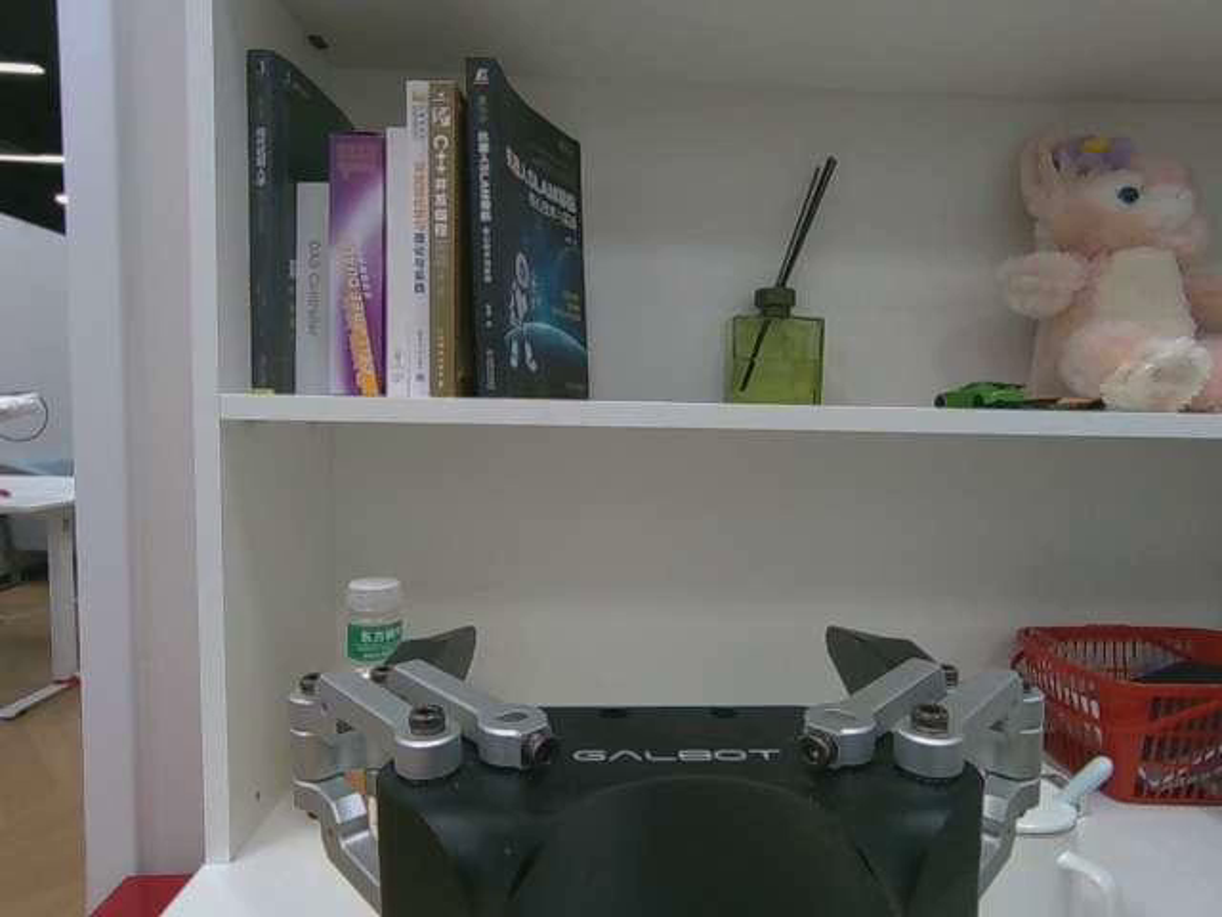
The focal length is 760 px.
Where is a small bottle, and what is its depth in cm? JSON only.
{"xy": [371, 593], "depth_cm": 55.3}
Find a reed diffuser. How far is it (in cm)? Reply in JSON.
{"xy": [774, 342], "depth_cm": 73.3}
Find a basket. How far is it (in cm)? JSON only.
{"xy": [1159, 730], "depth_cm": 63.2}
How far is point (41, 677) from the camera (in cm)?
290.6
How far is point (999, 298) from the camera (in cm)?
77.1
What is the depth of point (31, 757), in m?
2.279
